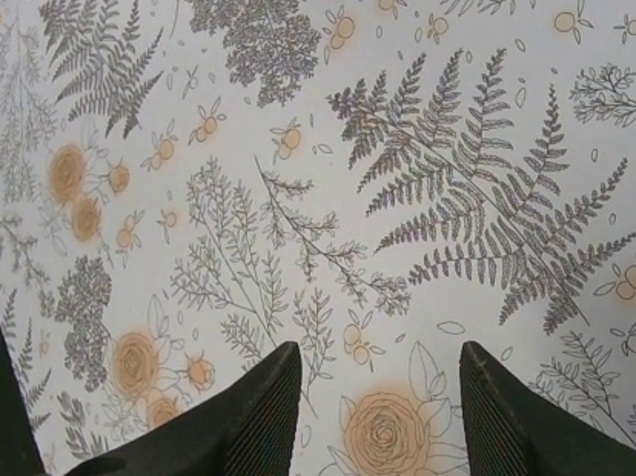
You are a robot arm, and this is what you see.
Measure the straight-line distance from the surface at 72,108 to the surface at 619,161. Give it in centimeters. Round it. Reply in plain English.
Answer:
The surface at 72,108 and the surface at 619,161 are 35 centimetres apart.
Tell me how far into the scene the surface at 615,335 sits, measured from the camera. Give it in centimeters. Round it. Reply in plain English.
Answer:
The surface at 615,335 appears at a camera distance of 21 centimetres.
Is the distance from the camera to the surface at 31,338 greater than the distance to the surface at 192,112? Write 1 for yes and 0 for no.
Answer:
1
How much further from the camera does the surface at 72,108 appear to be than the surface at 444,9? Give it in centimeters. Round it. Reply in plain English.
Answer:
In this image, the surface at 72,108 is behind the surface at 444,9 by roughly 16 centimetres.
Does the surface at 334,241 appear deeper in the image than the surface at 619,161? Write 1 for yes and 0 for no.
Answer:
1
